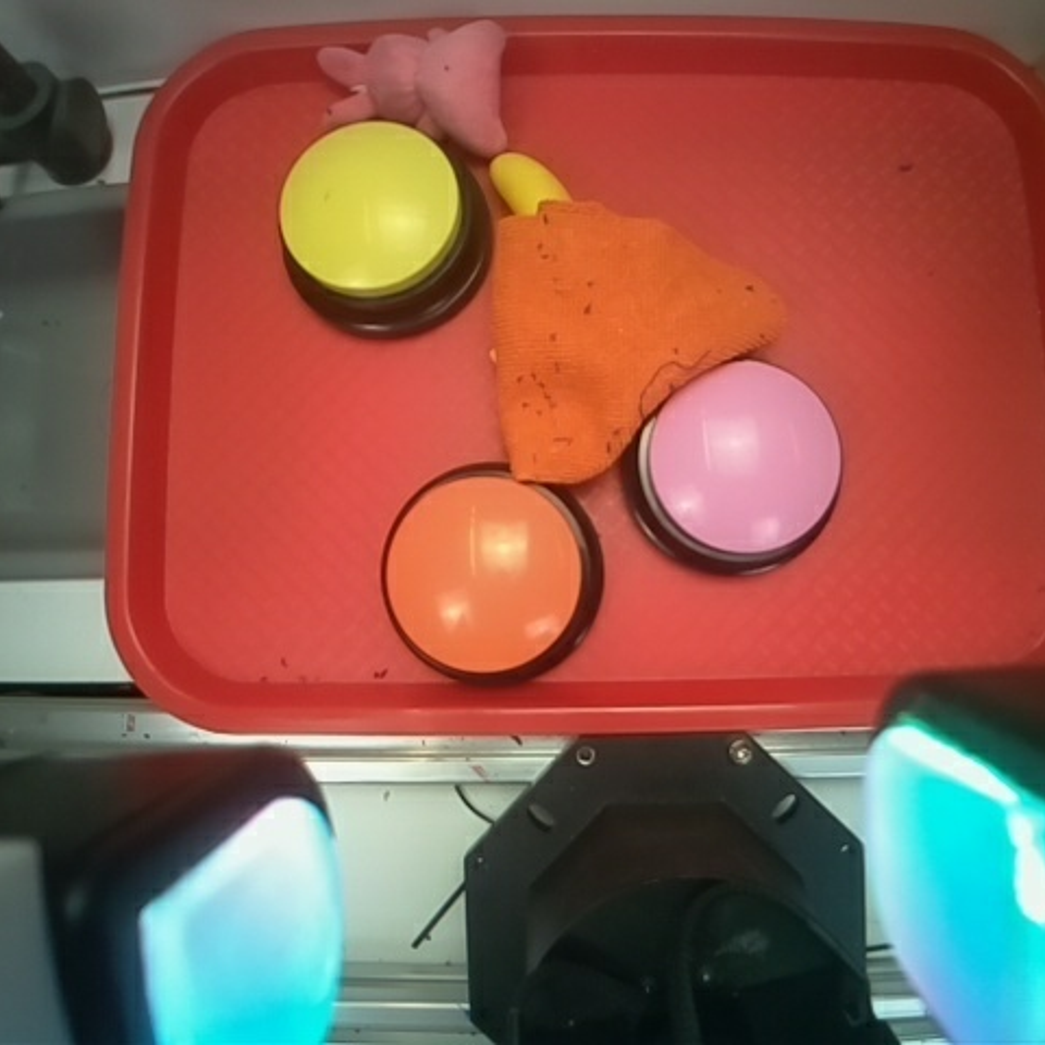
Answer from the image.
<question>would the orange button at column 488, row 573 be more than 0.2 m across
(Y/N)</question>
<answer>N</answer>
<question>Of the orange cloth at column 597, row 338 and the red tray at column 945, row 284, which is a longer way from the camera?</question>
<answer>The red tray</answer>
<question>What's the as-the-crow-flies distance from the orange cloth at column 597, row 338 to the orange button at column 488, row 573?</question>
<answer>0.10 m</answer>
